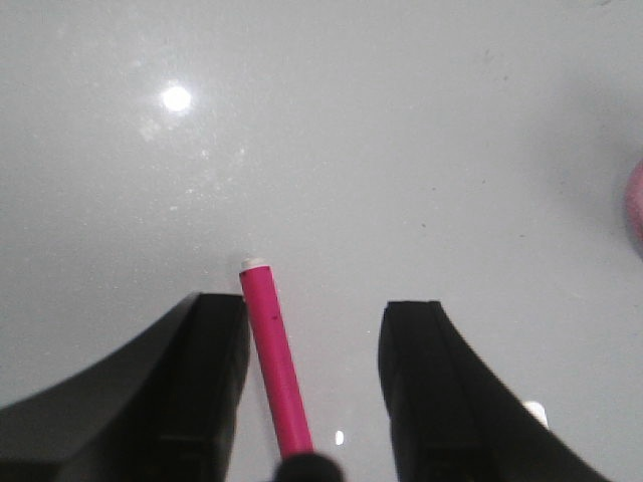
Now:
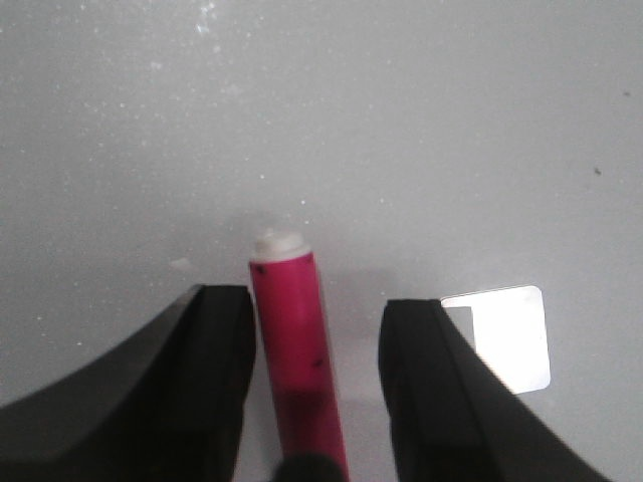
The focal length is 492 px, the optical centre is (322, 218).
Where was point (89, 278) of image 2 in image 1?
[177, 283]
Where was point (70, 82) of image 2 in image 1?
[173, 194]
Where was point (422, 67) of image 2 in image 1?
[333, 182]
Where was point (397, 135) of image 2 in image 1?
[323, 212]
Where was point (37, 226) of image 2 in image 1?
[154, 258]
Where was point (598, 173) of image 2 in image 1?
[423, 227]
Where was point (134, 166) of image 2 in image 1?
[200, 230]
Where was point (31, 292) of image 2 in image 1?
[149, 290]
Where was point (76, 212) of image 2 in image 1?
[173, 252]
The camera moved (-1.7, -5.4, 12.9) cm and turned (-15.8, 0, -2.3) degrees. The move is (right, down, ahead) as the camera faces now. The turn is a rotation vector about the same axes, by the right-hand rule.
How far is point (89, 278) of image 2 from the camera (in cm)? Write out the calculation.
In image 1: (177, 283)
Lens distortion: small
With the camera's turn undone = (177, 283) rotated by (15.8, 0, 2.3) degrees = (177, 141)
Parallax in y = 141 − 278 = -137 px
Pixels from centre = 141 − 218 = -77 px
Depth = (focal length × move down − pixels from centre × move ahead) ÷ parallax = (492 × (-5.4) − (-77) × 12.9) ÷ (-137) = (-2656.8 − (-993.3)) ÷ (-137) = -1663.5 ÷ (-137) = 12.1 cm
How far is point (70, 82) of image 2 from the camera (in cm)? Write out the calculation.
In image 1: (173, 194)
Lens distortion: small
With the camera's turn undone = (173, 194) rotated by (15.8, 0, 2.3) degrees = (169, 46)
Parallax in x = 169 − 70 = 99 px
Pixels from centre = 169 − 322 = -153 px
Depth = (focal length × move right − pixels from centre × move ahead) ÷ parallax = (492 × (-1.7) − (-153) × 12.9) ÷ 99 = (-836.4 − (-1973.7)) ÷ 99 = 1137.3 ÷ 99 = 11.5 cm
